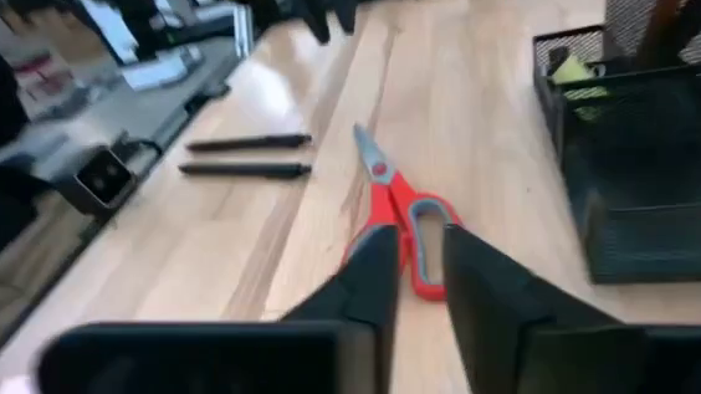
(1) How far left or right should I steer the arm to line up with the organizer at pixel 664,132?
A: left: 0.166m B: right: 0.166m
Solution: B
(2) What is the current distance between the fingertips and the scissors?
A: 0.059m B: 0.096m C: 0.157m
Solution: C
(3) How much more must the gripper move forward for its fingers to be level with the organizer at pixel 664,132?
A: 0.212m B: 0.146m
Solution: B
